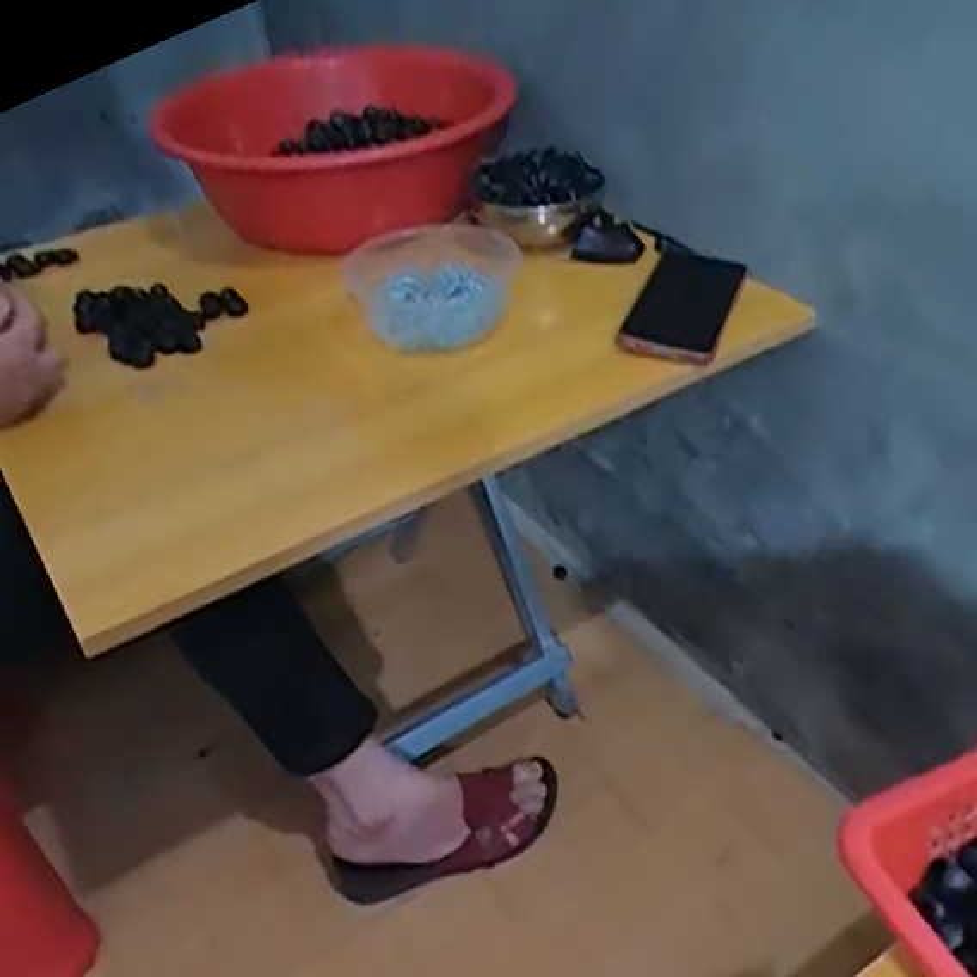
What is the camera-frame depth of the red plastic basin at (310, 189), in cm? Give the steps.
Edges: (151, 138), (516, 93)
Physical size parallel to the image plane ≈ 40.9 cm
Size in the image = √((516 − 151)² + (138 − 93)²) = 368 px
Focal length ≈ 990 px
Depth = focal length × physical size / size in the image = 990 × 40.9 / 368 = 110.0 cm
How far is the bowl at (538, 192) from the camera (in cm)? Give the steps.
Edges: (471, 185), (605, 185)
Physical size parallel to the image plane ≈ 13.1 cm
Size in the image = 605 − 471 = 134 px
Depth = focal length × physical size / size in the image = 990 × 13.1 / 134 = 96.8 cm
